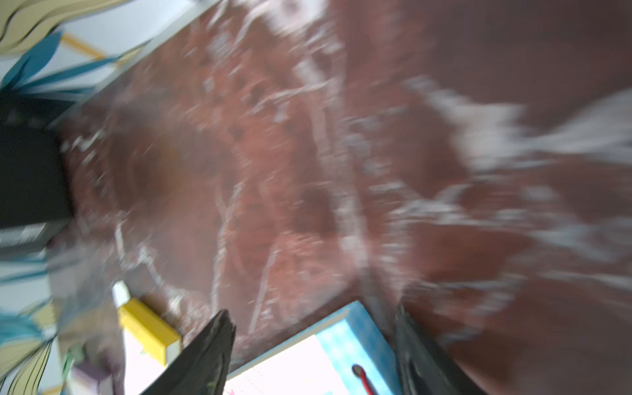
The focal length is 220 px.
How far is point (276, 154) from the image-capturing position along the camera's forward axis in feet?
0.409

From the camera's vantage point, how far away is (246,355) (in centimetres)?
15.6

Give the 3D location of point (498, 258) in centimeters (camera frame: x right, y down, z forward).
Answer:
(6.5, 2.1, 7.7)

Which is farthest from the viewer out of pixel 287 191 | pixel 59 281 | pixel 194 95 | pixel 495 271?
pixel 59 281

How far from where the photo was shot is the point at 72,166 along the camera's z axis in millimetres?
331

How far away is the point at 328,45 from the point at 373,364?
0.422 ft

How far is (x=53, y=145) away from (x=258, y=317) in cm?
43.8

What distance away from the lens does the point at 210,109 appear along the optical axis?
5.96 inches

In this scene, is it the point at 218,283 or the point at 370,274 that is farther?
the point at 218,283

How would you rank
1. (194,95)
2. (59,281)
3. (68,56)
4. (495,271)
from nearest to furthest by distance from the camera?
(495,271) → (194,95) → (68,56) → (59,281)

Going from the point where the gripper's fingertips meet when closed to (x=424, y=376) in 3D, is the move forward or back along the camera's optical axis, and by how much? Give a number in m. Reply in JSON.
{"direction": "back", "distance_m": 0.025}

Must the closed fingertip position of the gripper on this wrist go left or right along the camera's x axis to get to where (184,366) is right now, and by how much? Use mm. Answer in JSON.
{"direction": "left", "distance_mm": 38}

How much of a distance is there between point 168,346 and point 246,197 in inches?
6.12

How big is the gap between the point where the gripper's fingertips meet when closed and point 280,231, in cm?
4.9

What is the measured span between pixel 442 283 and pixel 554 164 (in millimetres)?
51

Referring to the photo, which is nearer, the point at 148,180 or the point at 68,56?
the point at 148,180

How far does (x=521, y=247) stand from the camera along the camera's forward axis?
2.89 inches

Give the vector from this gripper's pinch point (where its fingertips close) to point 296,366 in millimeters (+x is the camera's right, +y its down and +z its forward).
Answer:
(-7, 28, 14)

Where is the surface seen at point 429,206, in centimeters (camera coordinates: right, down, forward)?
(4.7, 0.5, 8.7)

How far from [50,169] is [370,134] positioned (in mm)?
479

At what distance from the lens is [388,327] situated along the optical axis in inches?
3.93

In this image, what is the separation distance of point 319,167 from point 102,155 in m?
0.297

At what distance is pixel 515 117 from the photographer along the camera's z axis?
72 millimetres

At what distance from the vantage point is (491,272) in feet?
0.256

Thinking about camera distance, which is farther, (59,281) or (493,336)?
(59,281)

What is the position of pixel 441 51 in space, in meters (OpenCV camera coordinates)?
(0.047, -0.048, 0.080)

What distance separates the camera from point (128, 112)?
0.217 meters
